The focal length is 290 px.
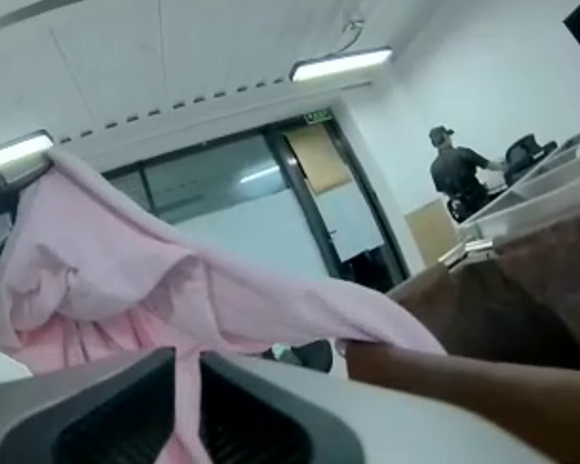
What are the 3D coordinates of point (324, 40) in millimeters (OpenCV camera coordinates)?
(477, -1991, 2783)

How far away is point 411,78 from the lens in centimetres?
349.2

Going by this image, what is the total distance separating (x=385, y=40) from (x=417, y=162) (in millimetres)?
1553

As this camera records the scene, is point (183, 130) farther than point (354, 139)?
No

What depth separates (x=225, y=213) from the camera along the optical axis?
3.16 m

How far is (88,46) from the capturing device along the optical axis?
1404mm

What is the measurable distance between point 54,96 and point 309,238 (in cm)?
299.1

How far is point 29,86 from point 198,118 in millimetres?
1700

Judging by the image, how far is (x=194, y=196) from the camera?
3081 mm

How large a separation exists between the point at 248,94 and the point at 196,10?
1379mm

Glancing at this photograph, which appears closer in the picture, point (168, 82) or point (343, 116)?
point (168, 82)

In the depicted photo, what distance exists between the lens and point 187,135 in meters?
2.96

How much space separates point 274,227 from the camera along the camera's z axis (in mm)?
3331

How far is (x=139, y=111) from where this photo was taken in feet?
7.89

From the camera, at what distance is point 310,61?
2266 millimetres

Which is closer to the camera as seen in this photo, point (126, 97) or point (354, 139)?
point (126, 97)

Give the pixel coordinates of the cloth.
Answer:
(137, 272)

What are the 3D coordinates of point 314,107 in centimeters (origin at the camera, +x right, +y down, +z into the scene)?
(38.1, -159.6, 364.6)
